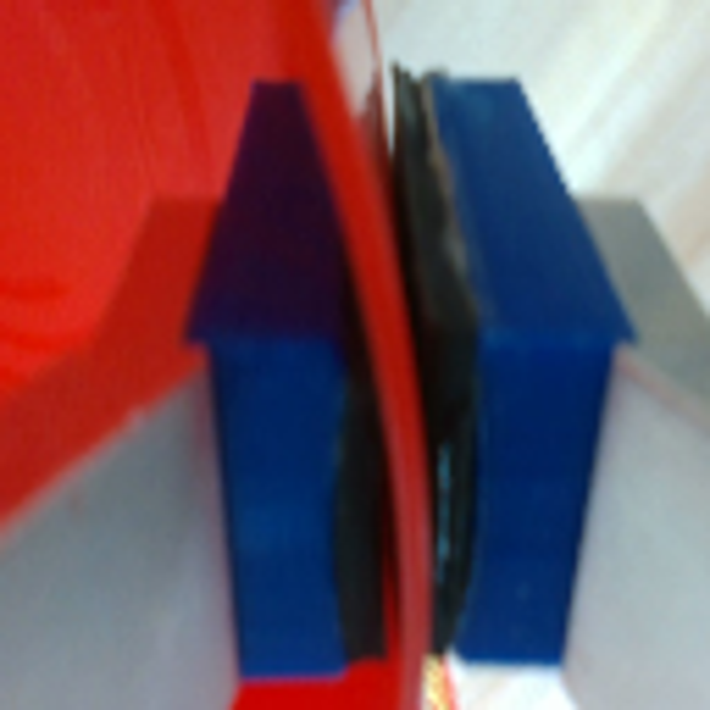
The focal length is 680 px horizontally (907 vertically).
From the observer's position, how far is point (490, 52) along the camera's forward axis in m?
0.35

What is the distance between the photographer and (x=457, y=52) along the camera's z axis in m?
0.34

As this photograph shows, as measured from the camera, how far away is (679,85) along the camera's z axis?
14.63 inches

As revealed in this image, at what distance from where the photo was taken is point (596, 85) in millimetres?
364

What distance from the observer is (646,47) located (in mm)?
361

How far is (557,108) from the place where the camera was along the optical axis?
1.195ft

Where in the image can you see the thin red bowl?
(141, 252)

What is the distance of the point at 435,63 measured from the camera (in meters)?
0.34

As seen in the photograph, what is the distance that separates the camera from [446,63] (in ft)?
1.14
